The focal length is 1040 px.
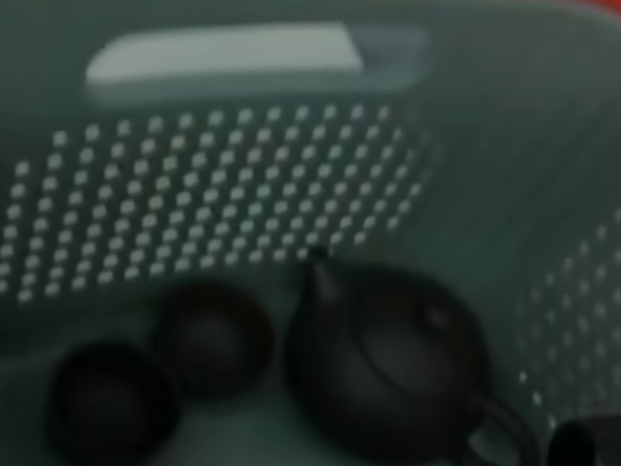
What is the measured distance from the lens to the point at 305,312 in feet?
1.303

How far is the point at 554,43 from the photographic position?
0.335 meters

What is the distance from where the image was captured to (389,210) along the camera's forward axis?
402 mm

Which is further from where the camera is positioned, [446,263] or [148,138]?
[446,263]

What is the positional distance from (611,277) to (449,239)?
68 millimetres

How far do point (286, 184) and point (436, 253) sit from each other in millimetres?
83

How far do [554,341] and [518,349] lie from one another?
0.020 m

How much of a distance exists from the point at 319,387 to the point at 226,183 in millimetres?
85

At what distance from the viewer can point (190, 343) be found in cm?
39.7

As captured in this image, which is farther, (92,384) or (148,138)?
(92,384)

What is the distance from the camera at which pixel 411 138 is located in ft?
1.206

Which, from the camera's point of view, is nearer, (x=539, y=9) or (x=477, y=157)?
(x=539, y=9)

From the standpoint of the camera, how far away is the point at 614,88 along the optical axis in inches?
13.49

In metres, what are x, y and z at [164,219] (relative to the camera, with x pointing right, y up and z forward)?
(-0.051, 0.005, 0.362)

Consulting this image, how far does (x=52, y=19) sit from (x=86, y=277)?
0.131 meters

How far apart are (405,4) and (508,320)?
154 millimetres

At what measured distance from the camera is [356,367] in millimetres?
378

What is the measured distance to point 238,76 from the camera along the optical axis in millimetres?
329

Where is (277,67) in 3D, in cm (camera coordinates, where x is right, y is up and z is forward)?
(-1.1, 5.3, 33.7)

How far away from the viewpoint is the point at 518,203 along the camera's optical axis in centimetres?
39.0

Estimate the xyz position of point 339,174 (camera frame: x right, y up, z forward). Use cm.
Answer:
(1.0, 2.1, 37.5)
